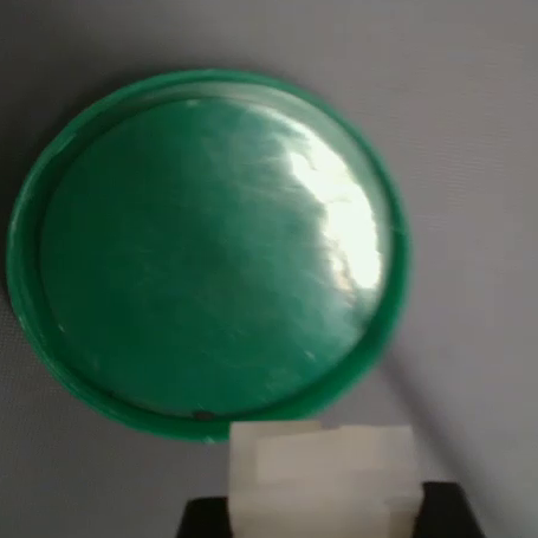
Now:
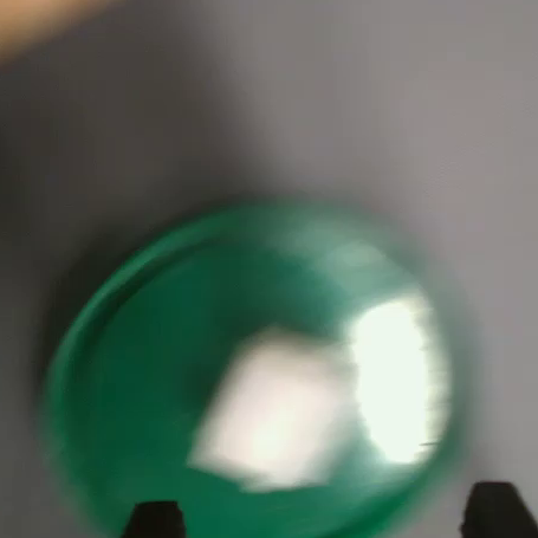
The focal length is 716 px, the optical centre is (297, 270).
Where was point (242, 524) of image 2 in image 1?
[240, 375]
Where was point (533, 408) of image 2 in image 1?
[529, 237]
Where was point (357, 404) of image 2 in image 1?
[345, 244]
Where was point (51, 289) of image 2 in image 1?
[11, 139]
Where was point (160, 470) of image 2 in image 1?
[149, 324]
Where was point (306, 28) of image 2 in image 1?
out of view
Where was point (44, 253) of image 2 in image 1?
out of view
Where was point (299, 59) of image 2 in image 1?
out of view
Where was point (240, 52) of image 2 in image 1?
out of view
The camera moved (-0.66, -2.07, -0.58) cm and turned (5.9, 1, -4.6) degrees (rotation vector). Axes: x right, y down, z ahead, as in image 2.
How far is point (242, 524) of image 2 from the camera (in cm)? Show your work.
Same point in image 1: (240, 375)
Lens distortion: small
Without the rotation = (240, 375) rotated by (-5.9, -1, 4.6) degrees = (215, 446)
Parallax in y = 446 - 524 = -78 px
Pixels from centre = 446 - 270 = 176 px
Depth = (focal length · move down - pixels from centre · move ahead) / parallax = (716 · (-2.07) - 176 · (-0.58)) / (-78) = (-1482.12 - (-102.08)) / (-78) = -1380.04 / (-78) = 17.7 cm
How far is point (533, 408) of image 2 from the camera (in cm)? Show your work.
Same point in image 1: (529, 237)
Lens distortion: small
Without the rotation = (529, 237) rotated by (-5.9, -1, 4.6) degrees = (515, 329)
Parallax in y = 329 - 408 = -79 px
Pixels from centre = 329 - 270 = 59 px
Depth = (focal length · move down - pixels from centre · move ahead) / parallax = (716 · (-2.07) - 59 · (-0.58)) / (-79) = (-1482.12 - (-34.22)) / (-79) = -1447.9 / (-79) = 18.3 cm
